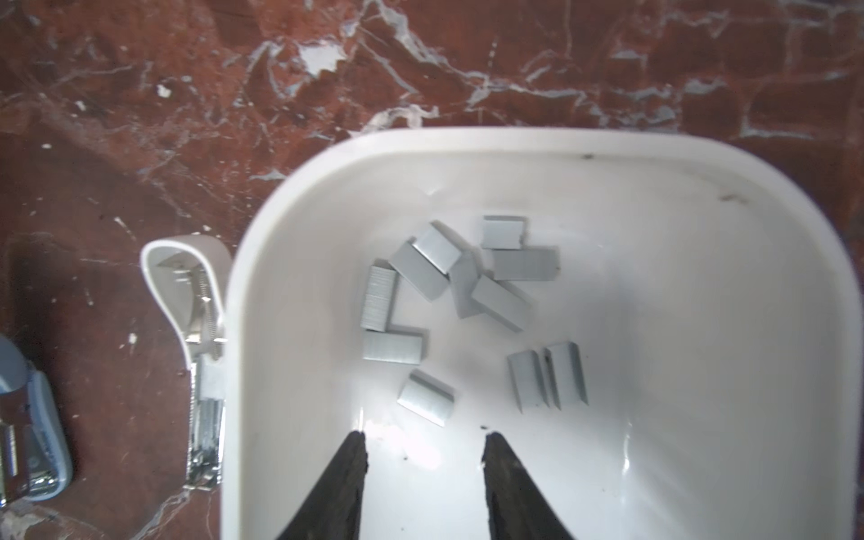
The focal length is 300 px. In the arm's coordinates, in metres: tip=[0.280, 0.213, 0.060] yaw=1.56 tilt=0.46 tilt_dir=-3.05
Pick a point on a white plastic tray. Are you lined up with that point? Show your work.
White plastic tray: pixel (718, 362)
Spot straight below the gripper: (423, 386)
Gap right in the image ≈ 0.104 m
Gap up in the image ≈ 0.021 m
Image right, in the arm's axes = (cos(yaw), sin(yaw)) = (cos(1.56), sin(1.56)) = (0.011, 1.000)
Image up, in the arm's axes = (-sin(yaw), cos(yaw)) = (-1.000, 0.011)
Move = gap right × image right + gap up × image up = 0.104 × (0.011, 1.000) + 0.021 × (-1.000, 0.011) = (-0.020, 0.104) m
Target = tip + move = (0.280, 0.213) + (-0.020, 0.104) = (0.260, 0.317) m
Length of the move = √((-0.020)² + 0.104²) = 0.106 m
Lined up (within 0.02 m)? 0.106 ≥ 0.02, so no
